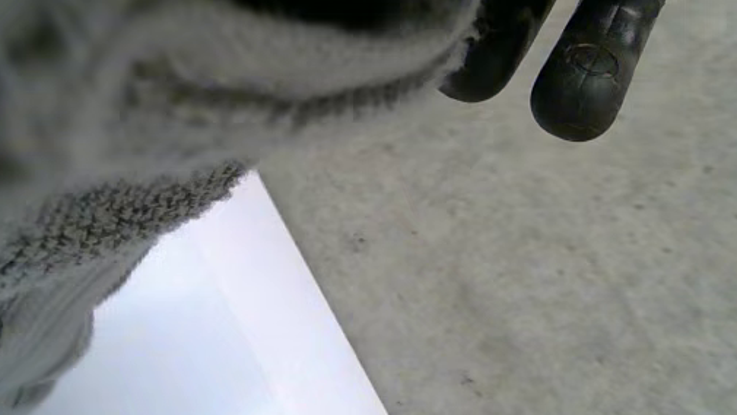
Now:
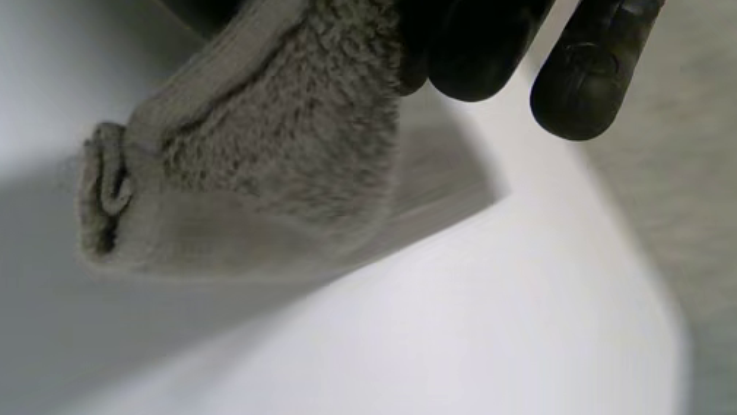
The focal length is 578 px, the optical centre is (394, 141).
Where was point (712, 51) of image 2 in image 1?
[505, 333]
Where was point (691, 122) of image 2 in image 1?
[492, 398]
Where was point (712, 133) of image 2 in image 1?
[511, 410]
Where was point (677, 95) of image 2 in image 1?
[479, 372]
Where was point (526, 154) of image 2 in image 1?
out of view
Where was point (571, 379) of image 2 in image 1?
out of view
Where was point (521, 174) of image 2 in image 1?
out of view
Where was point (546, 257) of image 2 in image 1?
out of view
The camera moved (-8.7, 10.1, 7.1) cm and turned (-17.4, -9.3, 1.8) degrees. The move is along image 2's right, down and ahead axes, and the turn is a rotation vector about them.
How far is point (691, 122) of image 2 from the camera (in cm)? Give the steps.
In image 1: (492, 398)
Lens distortion: small
With the camera's turn undone = (492, 398) rotated by (17.4, 9.3, -1.8) degrees = (586, 209)
Parallax in x = 586 - 691 = -105 px
Pixels from centre = 586 - 394 = 192 px
Depth = (focal length · move right - pixels from centre · move ahead) / parallax = (578 · (-8.7) - 192 · 7.1) / (-105) = (-5028.6 - 1363.2) / (-105) = -6391.8 / (-105) = 60.9 cm
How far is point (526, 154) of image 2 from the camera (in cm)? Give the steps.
In image 1: out of view, so can't triangulate
Depth ≈ 55.0 cm
